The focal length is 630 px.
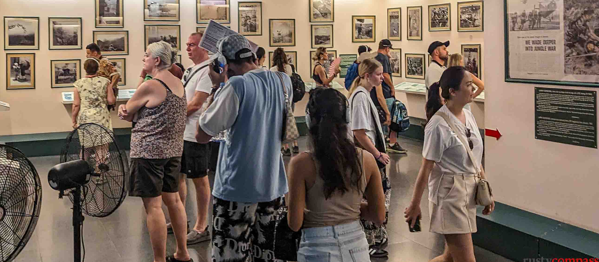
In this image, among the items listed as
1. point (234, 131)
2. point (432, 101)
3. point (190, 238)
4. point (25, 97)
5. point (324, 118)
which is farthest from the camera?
point (25, 97)

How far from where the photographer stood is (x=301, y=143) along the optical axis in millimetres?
12657

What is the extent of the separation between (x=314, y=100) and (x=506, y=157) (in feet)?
11.2

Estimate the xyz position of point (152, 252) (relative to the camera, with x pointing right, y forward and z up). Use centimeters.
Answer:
(-136, 578, -112)

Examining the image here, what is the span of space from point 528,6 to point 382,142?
1.75 meters

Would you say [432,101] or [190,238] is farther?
[190,238]

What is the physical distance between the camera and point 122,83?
12717mm

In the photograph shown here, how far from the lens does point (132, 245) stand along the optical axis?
6.03 m

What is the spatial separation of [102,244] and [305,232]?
12.0 ft

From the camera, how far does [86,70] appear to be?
29.0 feet

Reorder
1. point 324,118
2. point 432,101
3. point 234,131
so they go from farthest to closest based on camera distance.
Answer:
1. point 432,101
2. point 234,131
3. point 324,118

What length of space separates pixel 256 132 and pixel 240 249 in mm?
743

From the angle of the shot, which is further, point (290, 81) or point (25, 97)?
point (25, 97)

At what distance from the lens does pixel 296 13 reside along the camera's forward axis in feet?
46.9

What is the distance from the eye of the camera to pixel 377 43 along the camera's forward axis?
49.3 ft

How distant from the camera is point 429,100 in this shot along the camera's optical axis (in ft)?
16.2

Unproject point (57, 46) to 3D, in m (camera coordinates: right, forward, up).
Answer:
(-4.69, 12.13, 1.64)

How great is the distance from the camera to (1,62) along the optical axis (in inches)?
460

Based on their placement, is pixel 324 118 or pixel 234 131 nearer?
pixel 324 118

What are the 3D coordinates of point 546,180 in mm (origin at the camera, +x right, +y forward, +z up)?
(2147, 5479, -428)

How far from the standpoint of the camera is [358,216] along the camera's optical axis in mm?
3066

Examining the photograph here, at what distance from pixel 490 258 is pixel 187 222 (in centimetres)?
280

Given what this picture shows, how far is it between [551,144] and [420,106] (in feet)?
27.0
